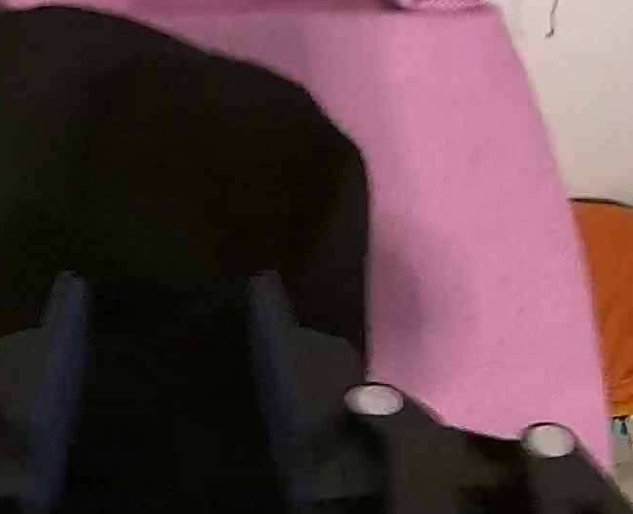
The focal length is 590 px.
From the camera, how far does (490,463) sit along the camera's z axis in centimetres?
8.2

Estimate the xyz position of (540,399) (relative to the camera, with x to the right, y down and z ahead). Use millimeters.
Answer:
(68, 44, 166)

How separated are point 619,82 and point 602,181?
0.555ft

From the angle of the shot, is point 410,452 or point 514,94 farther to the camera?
point 514,94

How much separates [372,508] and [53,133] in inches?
5.65

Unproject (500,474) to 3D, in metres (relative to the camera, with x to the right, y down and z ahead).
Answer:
(0.028, 0.032, 0.080)

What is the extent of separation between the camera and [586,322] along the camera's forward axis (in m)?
0.172

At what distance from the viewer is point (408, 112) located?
19.1 cm

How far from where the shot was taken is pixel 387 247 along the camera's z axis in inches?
6.96

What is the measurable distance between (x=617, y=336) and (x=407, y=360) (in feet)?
1.489

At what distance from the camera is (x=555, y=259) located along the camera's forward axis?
0.583 feet

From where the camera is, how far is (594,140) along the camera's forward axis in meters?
0.494

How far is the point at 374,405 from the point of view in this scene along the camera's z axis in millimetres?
84

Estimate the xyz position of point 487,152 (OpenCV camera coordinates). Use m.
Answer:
(0.057, -0.032, 0.189)

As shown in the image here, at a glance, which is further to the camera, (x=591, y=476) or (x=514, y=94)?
(x=514, y=94)

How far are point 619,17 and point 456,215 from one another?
0.280 m

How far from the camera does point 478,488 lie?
0.255ft

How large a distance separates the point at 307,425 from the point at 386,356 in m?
0.086

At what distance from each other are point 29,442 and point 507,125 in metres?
0.174

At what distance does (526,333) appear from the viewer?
171 mm
